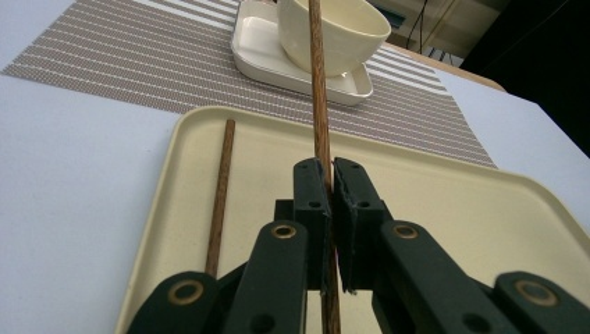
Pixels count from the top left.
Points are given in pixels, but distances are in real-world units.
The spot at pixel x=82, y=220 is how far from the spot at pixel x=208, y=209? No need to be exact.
About 62 mm.
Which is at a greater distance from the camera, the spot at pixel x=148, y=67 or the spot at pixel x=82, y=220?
The spot at pixel x=148, y=67.
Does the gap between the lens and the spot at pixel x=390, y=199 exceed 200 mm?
Yes.
